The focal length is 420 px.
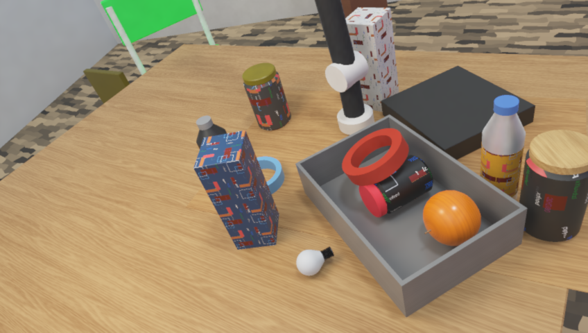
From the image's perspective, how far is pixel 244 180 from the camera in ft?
1.986

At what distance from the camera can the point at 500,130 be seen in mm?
568

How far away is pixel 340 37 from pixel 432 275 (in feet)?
1.455

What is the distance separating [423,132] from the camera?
76.5 cm

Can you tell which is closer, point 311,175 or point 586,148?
point 586,148

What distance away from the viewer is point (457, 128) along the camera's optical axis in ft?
2.457

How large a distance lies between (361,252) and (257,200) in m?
0.173

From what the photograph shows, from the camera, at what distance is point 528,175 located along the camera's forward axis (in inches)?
21.33

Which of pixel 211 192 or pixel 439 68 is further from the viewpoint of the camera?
pixel 439 68

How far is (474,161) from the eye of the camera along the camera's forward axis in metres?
0.731

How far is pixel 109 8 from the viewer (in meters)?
1.855

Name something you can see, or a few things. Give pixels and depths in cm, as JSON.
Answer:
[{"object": "box", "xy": [376, 52], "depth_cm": 81.6}, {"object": "bottle", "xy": [503, 146], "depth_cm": 57.3}, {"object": "jar", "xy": [266, 96], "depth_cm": 89.6}]

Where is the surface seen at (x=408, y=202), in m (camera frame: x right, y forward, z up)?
(0.185, 0.670, -0.057)

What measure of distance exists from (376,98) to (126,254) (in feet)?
1.934

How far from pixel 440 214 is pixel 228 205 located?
0.310 metres

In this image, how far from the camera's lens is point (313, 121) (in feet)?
3.111

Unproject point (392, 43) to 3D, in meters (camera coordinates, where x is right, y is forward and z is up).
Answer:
(0.202, 0.856, 0.253)

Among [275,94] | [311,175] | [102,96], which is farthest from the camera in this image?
[102,96]
